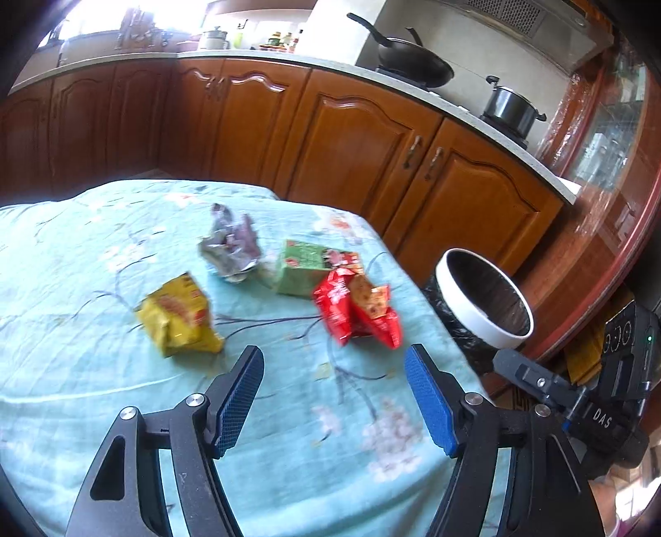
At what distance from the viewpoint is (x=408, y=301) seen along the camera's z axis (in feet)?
0.970

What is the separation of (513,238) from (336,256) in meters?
0.681

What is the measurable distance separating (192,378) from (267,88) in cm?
96.1

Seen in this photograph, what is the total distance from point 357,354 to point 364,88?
0.756m

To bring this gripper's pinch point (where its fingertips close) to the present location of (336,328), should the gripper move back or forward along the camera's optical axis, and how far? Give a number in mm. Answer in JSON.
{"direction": "forward", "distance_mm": 71}

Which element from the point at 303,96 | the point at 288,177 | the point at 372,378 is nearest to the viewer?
the point at 372,378

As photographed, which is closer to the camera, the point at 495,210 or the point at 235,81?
the point at 495,210

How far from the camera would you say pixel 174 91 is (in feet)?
2.749

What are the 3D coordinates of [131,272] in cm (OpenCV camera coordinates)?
(-20.3, -1.1, 20.0)

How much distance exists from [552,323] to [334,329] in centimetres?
63.0

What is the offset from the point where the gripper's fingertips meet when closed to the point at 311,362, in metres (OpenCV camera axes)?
(-0.017, 0.030, 0.073)

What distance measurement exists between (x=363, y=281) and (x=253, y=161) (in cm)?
88.9

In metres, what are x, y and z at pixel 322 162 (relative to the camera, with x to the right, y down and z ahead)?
(-0.036, -0.404, 0.798)

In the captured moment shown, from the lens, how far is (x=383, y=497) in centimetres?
13.0

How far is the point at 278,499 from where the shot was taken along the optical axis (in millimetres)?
116

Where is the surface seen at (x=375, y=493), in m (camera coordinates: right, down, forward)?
(0.030, 0.146, 0.132)

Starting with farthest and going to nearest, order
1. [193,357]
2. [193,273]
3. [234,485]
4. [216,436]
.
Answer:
[193,273]
[193,357]
[234,485]
[216,436]

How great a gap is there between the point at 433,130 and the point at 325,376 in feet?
2.336

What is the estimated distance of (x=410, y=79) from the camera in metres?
0.681

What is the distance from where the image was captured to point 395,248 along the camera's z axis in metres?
0.852

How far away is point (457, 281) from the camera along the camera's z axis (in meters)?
0.461

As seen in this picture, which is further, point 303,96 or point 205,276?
point 303,96

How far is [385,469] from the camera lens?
0.148 m

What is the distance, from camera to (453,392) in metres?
0.079

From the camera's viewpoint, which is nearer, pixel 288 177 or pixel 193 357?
pixel 193 357

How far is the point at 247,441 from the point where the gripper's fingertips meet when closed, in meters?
0.091

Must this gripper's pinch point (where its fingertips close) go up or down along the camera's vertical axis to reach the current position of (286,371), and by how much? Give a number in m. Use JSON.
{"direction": "down", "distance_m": 0.034}
